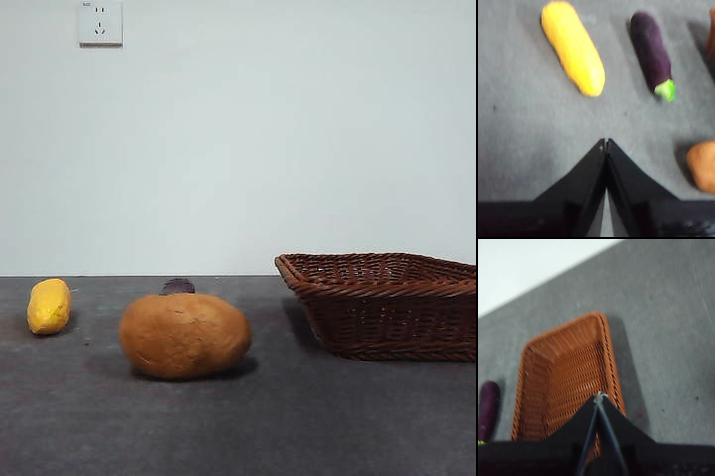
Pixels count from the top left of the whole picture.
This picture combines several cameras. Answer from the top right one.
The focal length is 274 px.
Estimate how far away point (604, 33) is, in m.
0.41
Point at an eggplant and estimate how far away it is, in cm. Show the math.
Pixel: (650, 51)
Endpoints: (638, 61), (666, 52)
Size in the image = sqrt((666 - 638)**2 + (61 - 52)**2) = 29 px
Actual size ~ 4.2 cm
Distance = focal length * actual size / size in the image = 274 * 4.2 / 29 = 39.7 cm
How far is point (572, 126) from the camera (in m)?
0.29
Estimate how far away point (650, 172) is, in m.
0.29
